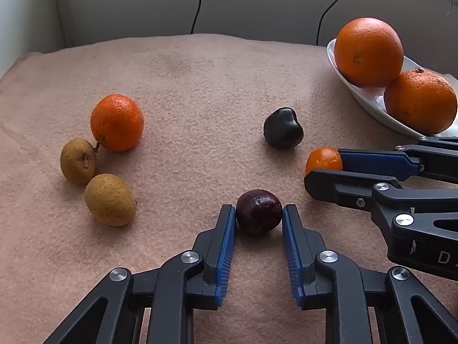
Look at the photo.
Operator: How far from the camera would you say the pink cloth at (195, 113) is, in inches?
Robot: Approximately 6.7 inches
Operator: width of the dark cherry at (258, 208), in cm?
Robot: Approximately 2.3 centimetres
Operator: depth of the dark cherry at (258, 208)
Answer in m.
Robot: Approximately 0.114 metres
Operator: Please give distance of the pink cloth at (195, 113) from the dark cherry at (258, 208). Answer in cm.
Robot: Approximately 9.1 centimetres
